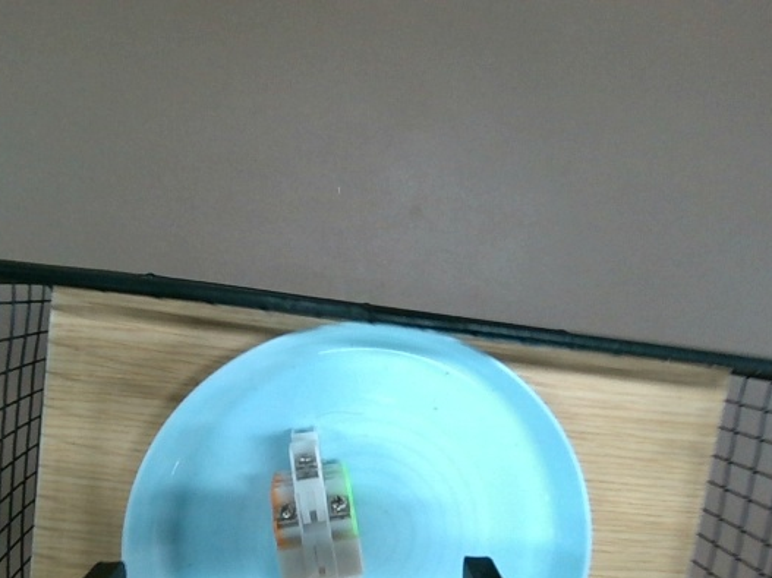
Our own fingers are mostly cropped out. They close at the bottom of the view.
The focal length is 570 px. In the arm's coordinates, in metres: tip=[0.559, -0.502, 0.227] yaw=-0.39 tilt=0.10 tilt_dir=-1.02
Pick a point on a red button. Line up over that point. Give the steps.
Red button: pixel (318, 542)
Spot straight below the gripper: (297, 520)
Offset right in the image ≈ 0.007 m
Offset up in the image ≈ -0.007 m
Image right, in the arm's axes = (cos(yaw), sin(yaw)) = (cos(-0.39), sin(-0.39)) = (0.925, -0.380)
Image up, in the arm's axes = (-sin(yaw), cos(yaw)) = (0.380, 0.925)
Move = offset right · image right + offset up · image up = 0.007 · (0.925, -0.380) + (-0.007) · (0.380, 0.925) = (0.004, -0.009) m
Target = tip + move = (0.559, -0.502) + (0.004, -0.009) = (0.563, -0.511) m
Length of the move = √(0.004² + (-0.009)²) = 0.010 m
Lined up before the move (within 0.02 m)? 0.010 < 0.02, so yes
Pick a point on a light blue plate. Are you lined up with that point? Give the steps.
Light blue plate: pixel (476, 483)
Spot straight below the gripper: (297, 520)
Offset right in the image ≈ 0.075 m
Offset up in the image ≈ -0.002 m
Image right, in the arm's axes = (cos(yaw), sin(yaw)) = (cos(-0.39), sin(-0.39)) = (0.925, -0.380)
Image up, in the arm's axes = (-sin(yaw), cos(yaw)) = (0.380, 0.925)
Move = offset right · image right + offset up · image up = 0.075 · (0.925, -0.380) + (-0.002) · (0.380, 0.925) = (0.069, -0.030) m
Target = tip + move = (0.559, -0.502) + (0.069, -0.030) = (0.628, -0.532) m
Length of the move = √(0.069² + (-0.030)²) = 0.075 m
Lined up (within 0.02 m)? 0.075 ≥ 0.02, so no
